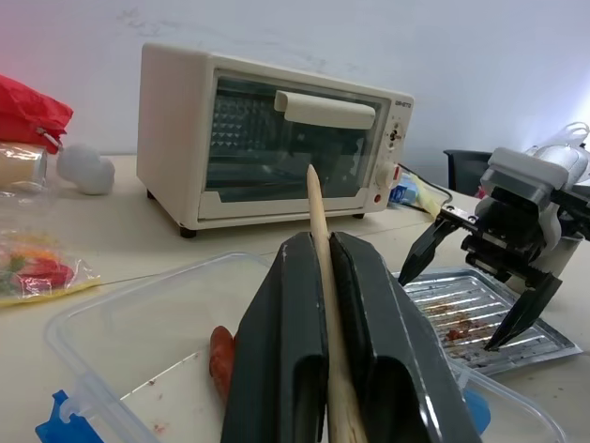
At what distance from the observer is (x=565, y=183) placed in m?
0.26

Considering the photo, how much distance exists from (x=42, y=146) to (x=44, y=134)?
0.60 inches

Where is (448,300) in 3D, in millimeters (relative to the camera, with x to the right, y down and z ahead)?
(163, 84, 392)

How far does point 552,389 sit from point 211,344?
267 millimetres

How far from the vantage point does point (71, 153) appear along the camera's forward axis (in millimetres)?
448

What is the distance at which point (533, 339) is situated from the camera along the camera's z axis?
13.92 inches

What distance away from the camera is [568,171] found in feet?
0.89

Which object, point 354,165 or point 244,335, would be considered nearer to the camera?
point 244,335

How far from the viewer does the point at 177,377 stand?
0.777 ft

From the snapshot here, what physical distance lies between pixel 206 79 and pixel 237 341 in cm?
33.2

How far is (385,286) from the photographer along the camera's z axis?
7.0 centimetres

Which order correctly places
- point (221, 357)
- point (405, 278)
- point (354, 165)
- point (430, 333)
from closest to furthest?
point (430, 333)
point (221, 357)
point (405, 278)
point (354, 165)

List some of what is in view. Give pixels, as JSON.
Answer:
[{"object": "wooden skewer", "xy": [319, 250]}]

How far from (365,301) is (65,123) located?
53.2cm

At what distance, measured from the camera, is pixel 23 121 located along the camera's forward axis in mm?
422

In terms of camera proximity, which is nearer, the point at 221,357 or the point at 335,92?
the point at 221,357

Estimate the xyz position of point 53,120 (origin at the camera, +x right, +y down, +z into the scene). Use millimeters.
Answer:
(-300, -126, 458)

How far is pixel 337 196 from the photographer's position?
52.9 cm
